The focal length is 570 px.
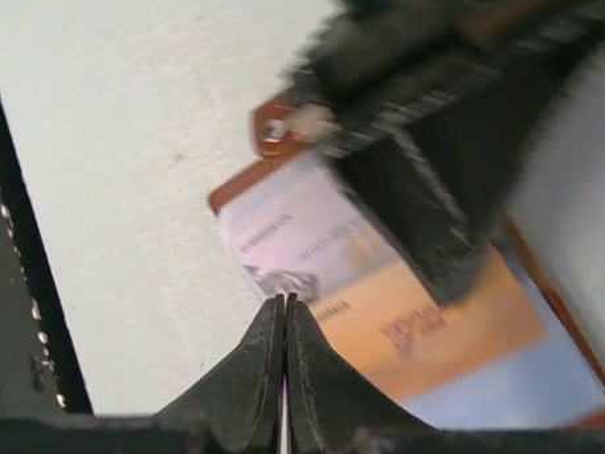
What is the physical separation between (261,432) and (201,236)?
191mm

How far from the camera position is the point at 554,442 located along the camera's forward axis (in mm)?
32

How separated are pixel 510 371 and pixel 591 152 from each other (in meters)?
0.08

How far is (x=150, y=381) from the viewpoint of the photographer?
26.9 cm

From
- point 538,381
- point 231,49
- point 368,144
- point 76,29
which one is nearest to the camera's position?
point 368,144

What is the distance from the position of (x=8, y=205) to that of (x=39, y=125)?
1.77 inches

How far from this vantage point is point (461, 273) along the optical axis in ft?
0.62

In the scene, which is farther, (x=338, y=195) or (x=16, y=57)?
(x=16, y=57)

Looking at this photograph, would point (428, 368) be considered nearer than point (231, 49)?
Yes

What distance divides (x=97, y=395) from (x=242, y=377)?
218mm

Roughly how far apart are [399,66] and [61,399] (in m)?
0.24

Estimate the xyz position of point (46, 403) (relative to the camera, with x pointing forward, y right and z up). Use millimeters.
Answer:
(287, -132, -91)

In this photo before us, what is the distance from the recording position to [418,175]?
0.557ft

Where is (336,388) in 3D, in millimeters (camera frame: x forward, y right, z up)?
(88, 5, -25)

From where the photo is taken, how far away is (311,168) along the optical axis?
0.716 ft

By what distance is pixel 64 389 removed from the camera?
11.20 inches

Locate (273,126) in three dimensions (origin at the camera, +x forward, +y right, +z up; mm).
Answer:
(216, -11, 38)

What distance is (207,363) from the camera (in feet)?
0.85

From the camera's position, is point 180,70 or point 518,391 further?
point 180,70

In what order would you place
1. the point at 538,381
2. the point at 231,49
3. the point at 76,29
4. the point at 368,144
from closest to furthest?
the point at 368,144 → the point at 538,381 → the point at 231,49 → the point at 76,29

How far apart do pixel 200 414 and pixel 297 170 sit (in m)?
0.15

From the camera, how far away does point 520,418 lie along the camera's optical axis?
0.21 meters

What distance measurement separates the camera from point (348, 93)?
0.14m
